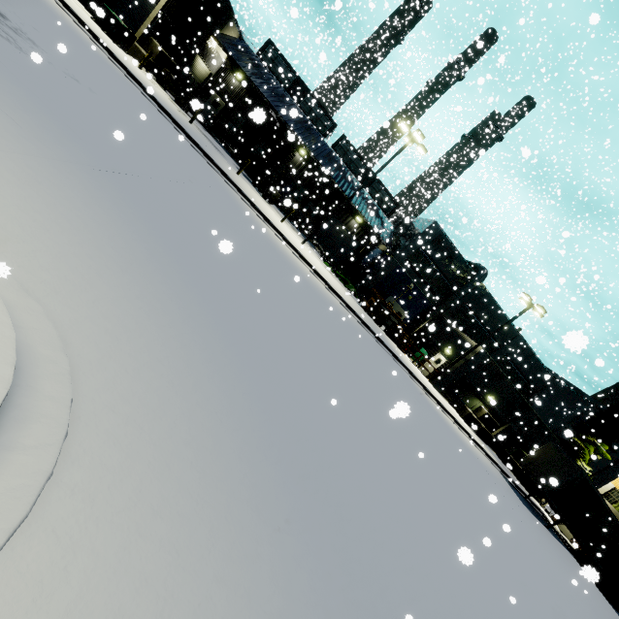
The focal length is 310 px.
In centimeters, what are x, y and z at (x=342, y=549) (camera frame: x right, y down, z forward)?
(36, 258, 333)

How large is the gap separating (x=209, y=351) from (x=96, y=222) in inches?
85.8

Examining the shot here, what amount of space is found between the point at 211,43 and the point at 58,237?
3260 centimetres

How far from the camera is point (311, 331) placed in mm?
8641

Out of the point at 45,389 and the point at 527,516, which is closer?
the point at 45,389

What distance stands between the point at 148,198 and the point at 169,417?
4.81 metres

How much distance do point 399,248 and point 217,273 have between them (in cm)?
2715

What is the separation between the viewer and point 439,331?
99.9 feet

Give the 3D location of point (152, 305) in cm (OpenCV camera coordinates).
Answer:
(-187, -5, 370)

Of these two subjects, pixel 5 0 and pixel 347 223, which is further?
pixel 347 223

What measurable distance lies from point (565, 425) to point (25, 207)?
6764 centimetres

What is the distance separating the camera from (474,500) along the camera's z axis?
10011 mm

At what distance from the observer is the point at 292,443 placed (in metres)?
3.99

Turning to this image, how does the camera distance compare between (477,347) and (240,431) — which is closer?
(240,431)

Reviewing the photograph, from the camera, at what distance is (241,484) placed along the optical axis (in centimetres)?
287

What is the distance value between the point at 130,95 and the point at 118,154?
25.9ft

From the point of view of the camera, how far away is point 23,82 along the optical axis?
517 centimetres

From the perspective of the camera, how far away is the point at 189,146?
47.0ft

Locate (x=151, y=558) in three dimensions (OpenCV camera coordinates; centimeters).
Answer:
(-96, 152, 190)

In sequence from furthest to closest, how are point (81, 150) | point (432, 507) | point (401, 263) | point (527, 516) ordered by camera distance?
point (401, 263), point (527, 516), point (432, 507), point (81, 150)

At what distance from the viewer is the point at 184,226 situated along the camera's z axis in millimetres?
6452

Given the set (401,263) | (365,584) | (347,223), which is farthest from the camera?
(347,223)

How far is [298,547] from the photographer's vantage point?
287 centimetres
